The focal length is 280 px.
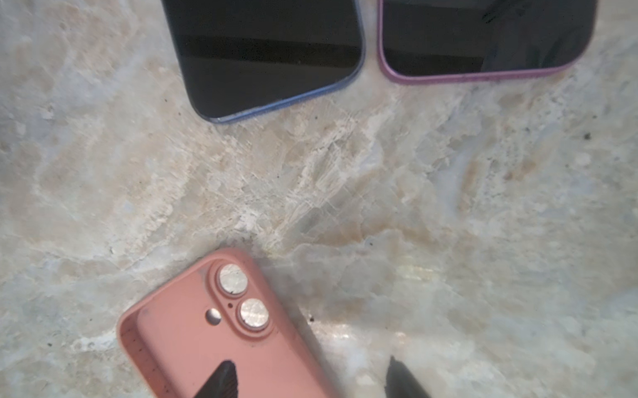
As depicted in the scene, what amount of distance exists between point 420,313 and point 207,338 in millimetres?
99

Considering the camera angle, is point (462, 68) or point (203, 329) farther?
point (203, 329)

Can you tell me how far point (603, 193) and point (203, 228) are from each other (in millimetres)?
163

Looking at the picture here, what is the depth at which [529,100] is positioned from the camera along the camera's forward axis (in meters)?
0.110

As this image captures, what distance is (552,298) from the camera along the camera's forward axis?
0.379 ft

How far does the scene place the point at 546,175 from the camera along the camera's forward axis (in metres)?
0.112

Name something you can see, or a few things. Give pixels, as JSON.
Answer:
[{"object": "pink phone case", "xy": [235, 357]}]

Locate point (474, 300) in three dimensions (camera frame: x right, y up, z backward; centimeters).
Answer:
(6.6, -4.1, -11.8)

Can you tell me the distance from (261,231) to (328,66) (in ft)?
0.223

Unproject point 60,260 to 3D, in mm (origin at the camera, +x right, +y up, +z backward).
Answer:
(-127, -28, -131)

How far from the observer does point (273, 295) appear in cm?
12.3

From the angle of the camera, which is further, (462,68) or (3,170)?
(3,170)

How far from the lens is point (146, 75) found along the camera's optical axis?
120mm

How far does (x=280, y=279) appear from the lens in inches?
4.86

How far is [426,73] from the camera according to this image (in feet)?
0.343

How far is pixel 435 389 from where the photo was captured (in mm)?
123

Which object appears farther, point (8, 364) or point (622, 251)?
point (8, 364)

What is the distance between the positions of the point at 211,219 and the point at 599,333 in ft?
0.558
